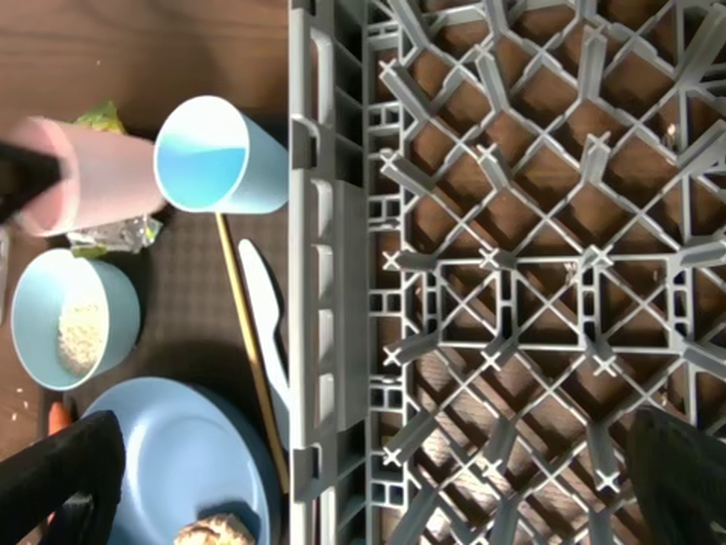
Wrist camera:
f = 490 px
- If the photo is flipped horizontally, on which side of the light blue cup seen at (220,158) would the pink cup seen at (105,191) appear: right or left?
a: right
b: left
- a
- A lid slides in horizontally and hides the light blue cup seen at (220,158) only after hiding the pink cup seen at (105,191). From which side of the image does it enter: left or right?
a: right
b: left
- b
